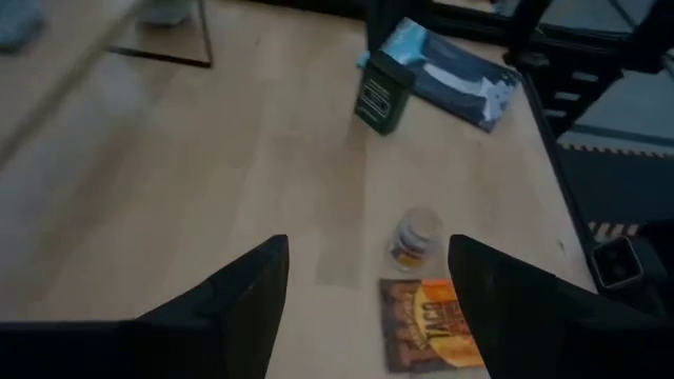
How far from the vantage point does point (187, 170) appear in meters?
0.359

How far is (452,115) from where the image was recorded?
0.471 meters

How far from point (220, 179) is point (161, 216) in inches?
2.64

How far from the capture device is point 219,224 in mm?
328

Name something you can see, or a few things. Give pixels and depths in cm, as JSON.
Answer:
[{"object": "dark green box", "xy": [383, 95], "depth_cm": 38.9}]

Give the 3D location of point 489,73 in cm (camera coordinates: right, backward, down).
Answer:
(23.3, -52.8, -18.7)

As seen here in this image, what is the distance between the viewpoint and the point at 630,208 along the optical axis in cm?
166.5

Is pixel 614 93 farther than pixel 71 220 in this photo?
Yes

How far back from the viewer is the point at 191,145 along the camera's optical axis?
1.242 ft

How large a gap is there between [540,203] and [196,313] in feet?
1.419

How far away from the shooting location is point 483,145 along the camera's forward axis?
447 mm

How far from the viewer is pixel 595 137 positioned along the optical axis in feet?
6.396

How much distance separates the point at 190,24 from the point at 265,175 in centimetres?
30.7

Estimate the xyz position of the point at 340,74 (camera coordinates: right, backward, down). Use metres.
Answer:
(0.002, -0.489, -0.171)

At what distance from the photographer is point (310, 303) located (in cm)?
29.7

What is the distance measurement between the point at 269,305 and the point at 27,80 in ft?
0.777

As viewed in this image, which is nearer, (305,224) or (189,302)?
(189,302)

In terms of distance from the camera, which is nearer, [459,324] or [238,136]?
[459,324]
